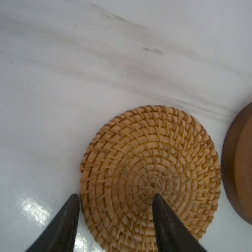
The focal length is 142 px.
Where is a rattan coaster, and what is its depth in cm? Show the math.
Location: (150, 174)
Edges: (80, 179), (221, 178)
Apparent span = √((221 − 80)² + (179 − 178)²) = 141 px
Real span ≈ 10.6 cm
Depth = focal length × real span ÷ apparent span = 142 × 10.6 ÷ 141 = 10.7 cm
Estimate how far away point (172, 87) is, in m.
0.109
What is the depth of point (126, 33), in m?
0.104
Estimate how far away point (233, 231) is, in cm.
11.7
